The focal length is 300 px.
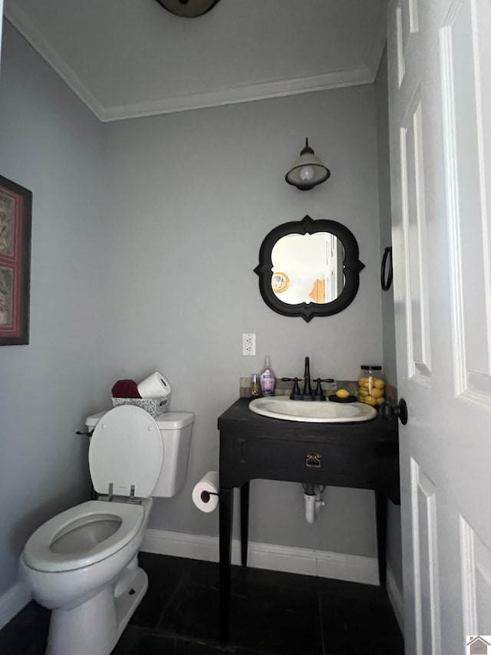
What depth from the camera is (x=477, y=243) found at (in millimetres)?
450

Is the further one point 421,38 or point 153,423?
point 153,423

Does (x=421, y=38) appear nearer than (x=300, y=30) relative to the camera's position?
Yes

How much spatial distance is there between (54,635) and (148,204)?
200 centimetres

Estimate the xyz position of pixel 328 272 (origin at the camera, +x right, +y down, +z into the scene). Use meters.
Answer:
(0.44, -0.29, 1.61)

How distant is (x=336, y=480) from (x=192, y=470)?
87 centimetres

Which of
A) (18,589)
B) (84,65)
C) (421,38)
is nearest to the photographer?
(421,38)

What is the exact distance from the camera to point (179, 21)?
4.52ft

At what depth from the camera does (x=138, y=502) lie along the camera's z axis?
1.46 metres

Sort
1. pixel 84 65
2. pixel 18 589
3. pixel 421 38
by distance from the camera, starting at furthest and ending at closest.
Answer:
pixel 84 65 > pixel 18 589 > pixel 421 38

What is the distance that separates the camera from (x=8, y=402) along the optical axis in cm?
130

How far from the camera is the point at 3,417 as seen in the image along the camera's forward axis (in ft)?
4.22

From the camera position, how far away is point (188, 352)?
1730mm

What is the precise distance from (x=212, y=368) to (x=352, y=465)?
87 cm

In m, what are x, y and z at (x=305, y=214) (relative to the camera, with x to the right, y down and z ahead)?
(0.32, -0.61, 1.64)

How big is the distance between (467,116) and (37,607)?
2186 millimetres

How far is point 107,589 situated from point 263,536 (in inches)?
30.2

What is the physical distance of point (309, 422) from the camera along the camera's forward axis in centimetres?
114

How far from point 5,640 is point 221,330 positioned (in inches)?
60.5

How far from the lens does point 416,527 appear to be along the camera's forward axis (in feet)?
2.39

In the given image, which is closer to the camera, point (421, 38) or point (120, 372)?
point (421, 38)

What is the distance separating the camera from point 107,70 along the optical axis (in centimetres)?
163

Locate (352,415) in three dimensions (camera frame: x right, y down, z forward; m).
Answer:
(0.46, 0.38, 1.30)
